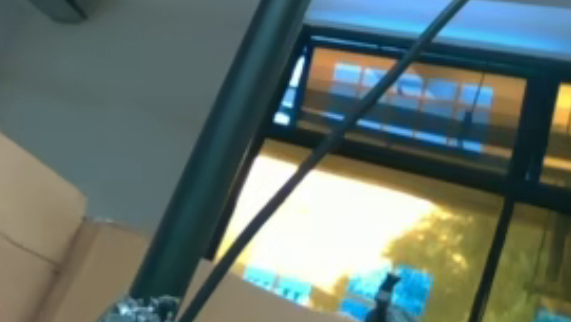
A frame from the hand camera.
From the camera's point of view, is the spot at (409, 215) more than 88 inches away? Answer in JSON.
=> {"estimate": true}
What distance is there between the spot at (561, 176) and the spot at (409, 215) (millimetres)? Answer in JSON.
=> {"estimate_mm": 637}
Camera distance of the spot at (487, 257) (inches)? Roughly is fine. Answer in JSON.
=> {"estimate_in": 110}
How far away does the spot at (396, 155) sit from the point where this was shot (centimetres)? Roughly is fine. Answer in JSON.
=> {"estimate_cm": 310}
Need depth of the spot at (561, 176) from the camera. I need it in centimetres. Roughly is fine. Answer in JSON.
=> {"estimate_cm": 284}
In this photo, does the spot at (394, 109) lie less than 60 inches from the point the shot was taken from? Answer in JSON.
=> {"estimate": false}
